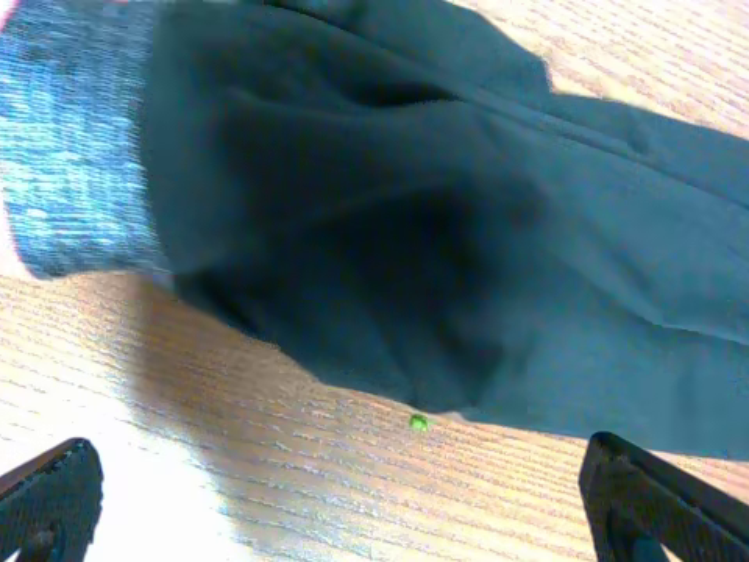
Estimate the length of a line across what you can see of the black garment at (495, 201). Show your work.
Actual size ≈ 16.6 cm
Endpoints: (462, 411), (520, 49)
Apparent size = √((520 - 462)² + (411 - 49)²) = 367 px
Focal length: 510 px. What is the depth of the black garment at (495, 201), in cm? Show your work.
Distance from the camera = focal length × actual size / apparent size = 510 × 16.6 / 367 = 23.1 cm
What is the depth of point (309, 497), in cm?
19.0
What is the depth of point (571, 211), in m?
0.218
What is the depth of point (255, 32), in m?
0.204
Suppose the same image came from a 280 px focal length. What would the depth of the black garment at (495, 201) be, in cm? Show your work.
Distance from the camera = focal length × actual size / apparent size = 280 × 16.6 / 367 = 12.7 cm
